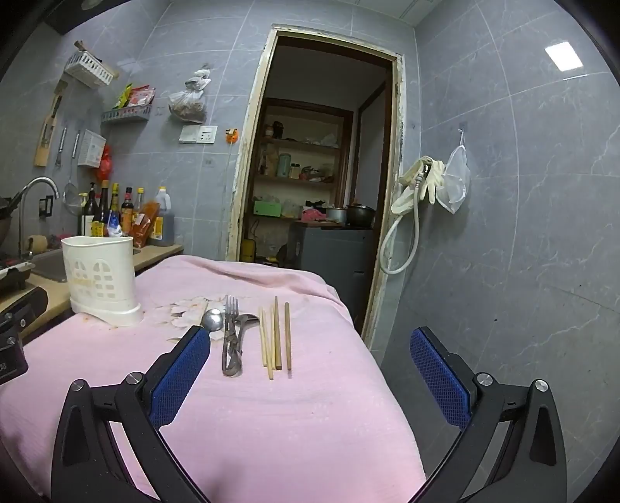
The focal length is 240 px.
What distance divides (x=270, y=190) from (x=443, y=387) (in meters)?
2.34

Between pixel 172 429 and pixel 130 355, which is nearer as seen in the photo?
pixel 172 429

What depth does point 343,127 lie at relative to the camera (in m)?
2.12

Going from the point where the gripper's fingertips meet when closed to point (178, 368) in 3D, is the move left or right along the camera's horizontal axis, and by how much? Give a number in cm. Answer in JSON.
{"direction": "left", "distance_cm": 5.2}

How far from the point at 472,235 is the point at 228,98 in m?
1.15

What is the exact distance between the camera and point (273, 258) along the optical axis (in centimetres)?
219.8

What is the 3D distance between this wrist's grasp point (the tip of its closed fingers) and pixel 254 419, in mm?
128

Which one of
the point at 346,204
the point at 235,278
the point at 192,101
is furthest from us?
the point at 346,204

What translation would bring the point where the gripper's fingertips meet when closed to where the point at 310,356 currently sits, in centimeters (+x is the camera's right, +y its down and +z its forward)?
(0.3, 9.2, 16.6)

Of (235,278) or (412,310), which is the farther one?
(412,310)

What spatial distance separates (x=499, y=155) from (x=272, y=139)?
6.588 feet

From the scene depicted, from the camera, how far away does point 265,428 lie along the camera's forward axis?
0.17 m

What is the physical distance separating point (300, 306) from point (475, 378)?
16.48 inches

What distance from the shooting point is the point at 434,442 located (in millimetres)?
611

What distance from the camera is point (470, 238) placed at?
0.69 metres

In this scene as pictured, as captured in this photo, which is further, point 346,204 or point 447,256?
point 346,204

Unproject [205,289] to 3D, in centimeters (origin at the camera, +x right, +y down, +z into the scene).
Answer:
(-21.9, 6.7, 48.0)

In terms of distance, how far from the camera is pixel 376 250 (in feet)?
3.85

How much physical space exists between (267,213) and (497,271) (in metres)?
1.88

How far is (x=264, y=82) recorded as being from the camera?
898mm

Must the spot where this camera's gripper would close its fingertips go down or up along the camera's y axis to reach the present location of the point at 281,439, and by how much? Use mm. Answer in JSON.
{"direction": "down", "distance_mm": 116}

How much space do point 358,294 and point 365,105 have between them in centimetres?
168.4

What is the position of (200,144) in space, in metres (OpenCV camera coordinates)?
(-0.471, -0.502, 0.888)

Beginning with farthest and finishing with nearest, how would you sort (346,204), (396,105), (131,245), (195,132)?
(346,204)
(396,105)
(195,132)
(131,245)

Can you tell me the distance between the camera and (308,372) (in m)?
0.26

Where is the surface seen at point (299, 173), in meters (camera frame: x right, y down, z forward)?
(-0.076, -0.838, 2.251)

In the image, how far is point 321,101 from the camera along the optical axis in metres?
2.04
